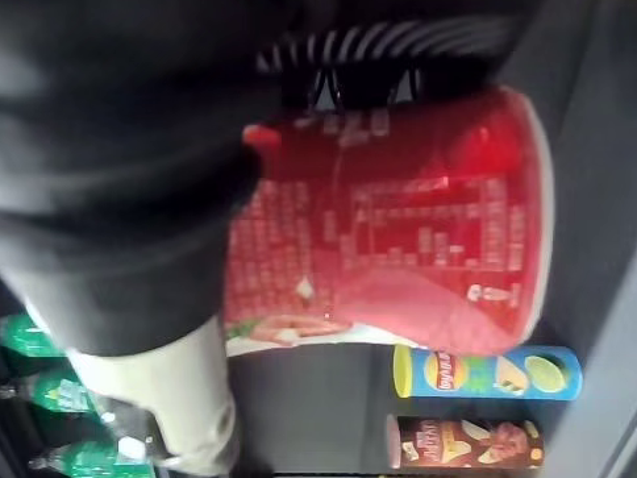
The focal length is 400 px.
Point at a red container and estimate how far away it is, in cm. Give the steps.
Position in the image: (395, 227)
Endpoints: (388, 342), (389, 108)
Apparent size = √((389 − 388)² + (342 − 108)²) = 234 px
Physical size ≈ 5.1 cm
Distance = focal length × physical size ÷ apparent size = 400 × 5.1 ÷ 234 = 8.7 cm
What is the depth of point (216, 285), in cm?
7.2
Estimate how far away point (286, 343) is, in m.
0.093
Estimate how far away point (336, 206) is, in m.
0.081
